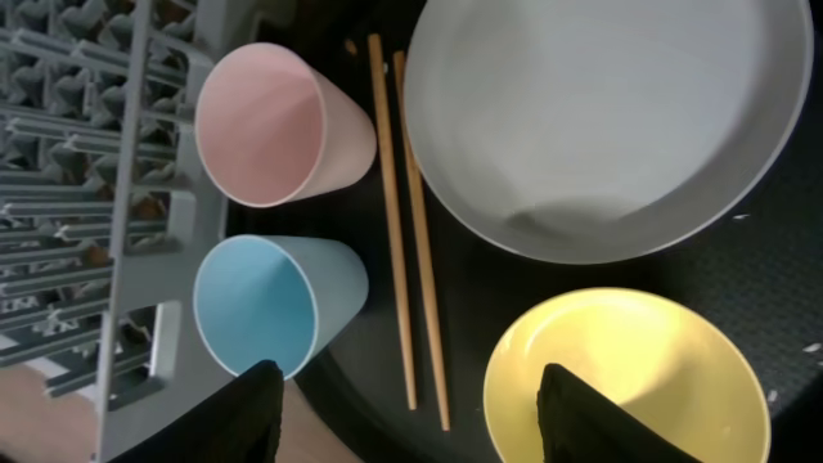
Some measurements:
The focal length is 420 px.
[request] Suppose the yellow bowl at (641, 347) gets nudged to the left in the picture; would it end up more centred?
[reply] yes
[request] For someone being photographed and looking back at this camera, is the pink cup on their right or left?
[reply] right
[request] Facing the lens head-on, would the pink cup be off to your left or right?
[reply] right
